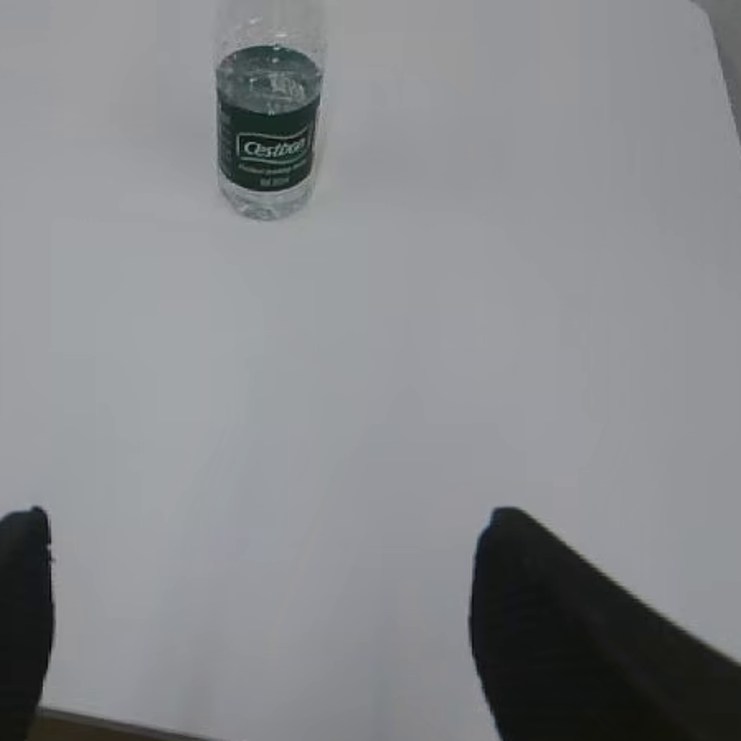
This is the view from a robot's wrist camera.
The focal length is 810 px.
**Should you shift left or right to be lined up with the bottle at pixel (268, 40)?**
To grasp the bottle at pixel (268, 40), the jaws have to slide right.

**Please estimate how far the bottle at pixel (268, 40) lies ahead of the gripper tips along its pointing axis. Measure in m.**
Looking down the gripper's axis, the fingertips are behind the bottle at pixel (268, 40) by 0.338 m.

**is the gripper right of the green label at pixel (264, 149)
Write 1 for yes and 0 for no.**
0

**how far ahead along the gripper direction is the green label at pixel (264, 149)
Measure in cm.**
The along-axis distance from the fingertips to the green label at pixel (264, 149) works out to 35.6 cm.

